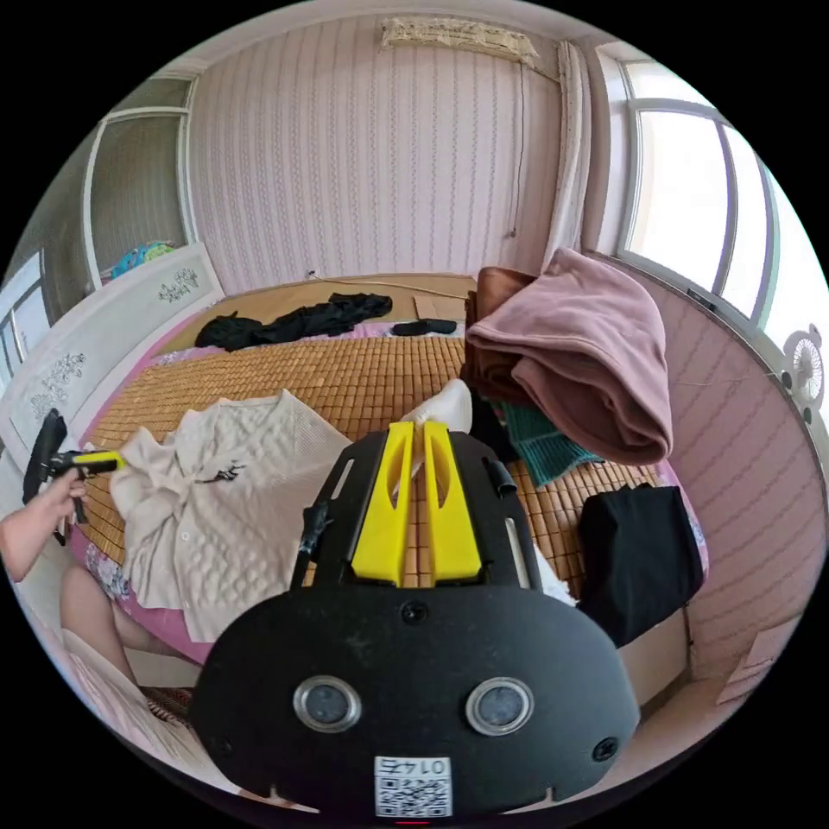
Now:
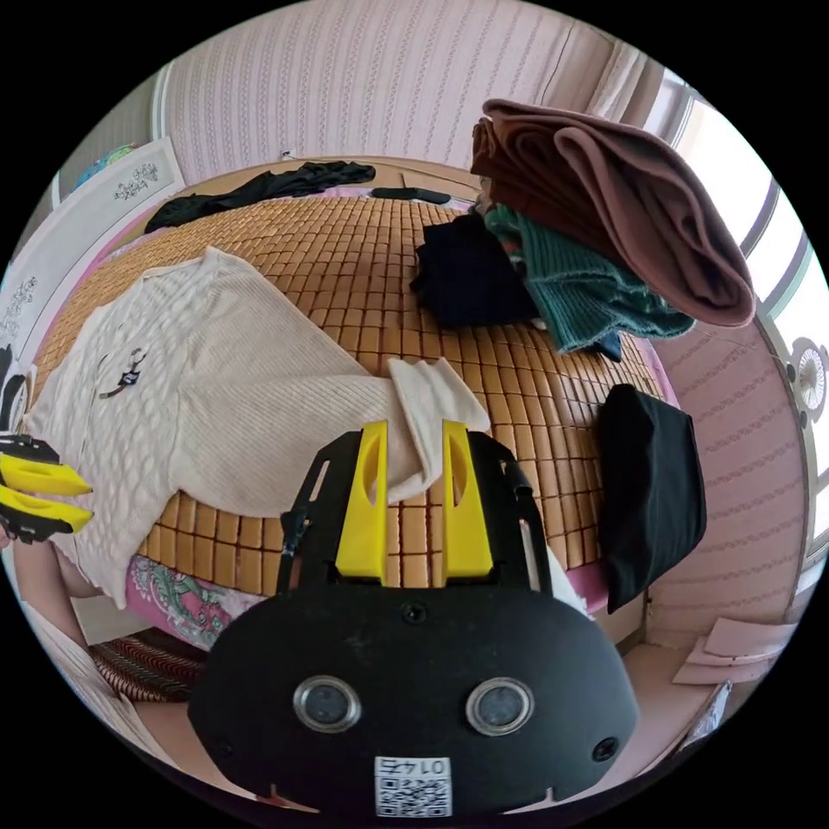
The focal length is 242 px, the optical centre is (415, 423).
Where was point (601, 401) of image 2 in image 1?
[585, 503]
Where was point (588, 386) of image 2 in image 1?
[575, 493]
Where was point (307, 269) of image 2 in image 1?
[357, 426]
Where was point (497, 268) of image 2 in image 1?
[491, 428]
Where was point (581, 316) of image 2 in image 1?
[553, 458]
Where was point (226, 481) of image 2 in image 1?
hidden
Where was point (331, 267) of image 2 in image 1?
[374, 423]
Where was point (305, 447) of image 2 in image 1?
hidden
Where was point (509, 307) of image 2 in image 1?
[502, 457]
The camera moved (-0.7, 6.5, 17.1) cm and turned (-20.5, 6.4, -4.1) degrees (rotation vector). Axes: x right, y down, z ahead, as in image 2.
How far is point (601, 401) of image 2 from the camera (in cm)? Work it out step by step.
Same point in image 1: (585, 503)
Lens distortion: too large to triangulate
Depth ≈ 34.2 cm
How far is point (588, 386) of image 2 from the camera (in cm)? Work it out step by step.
Same point in image 1: (575, 493)
Lens distortion: too large to triangulate
Depth ≈ 34.8 cm
